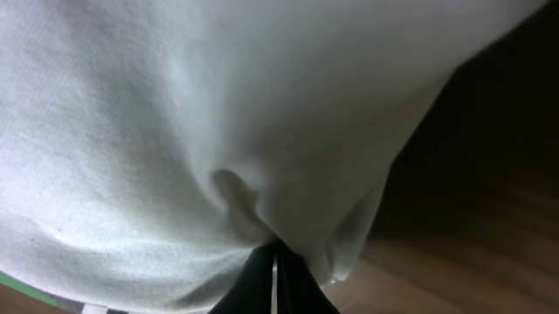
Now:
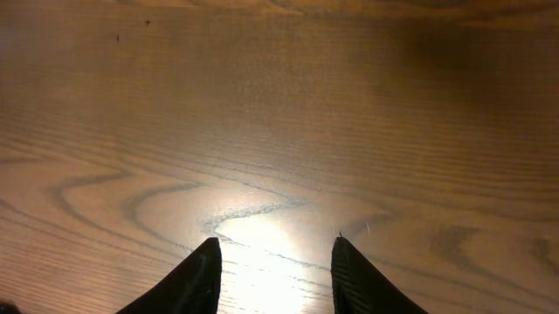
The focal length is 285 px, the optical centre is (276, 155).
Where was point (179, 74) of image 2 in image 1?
out of view
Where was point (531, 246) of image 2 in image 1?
out of view
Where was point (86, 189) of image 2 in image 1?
out of view
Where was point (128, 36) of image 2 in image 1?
out of view
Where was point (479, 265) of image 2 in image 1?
out of view
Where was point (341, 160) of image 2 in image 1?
out of view
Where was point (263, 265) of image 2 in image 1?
out of view
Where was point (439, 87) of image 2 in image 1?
out of view
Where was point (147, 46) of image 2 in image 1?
out of view
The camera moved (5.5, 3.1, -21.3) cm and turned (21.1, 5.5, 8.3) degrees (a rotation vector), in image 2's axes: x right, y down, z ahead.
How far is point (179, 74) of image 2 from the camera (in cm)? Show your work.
Match in image 1: out of view, so can't triangulate
Depth by eye ~ 29.2 cm
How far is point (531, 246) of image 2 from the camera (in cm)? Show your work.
Match in image 1: out of view, so can't triangulate
Depth by eye ~ 25.4 cm
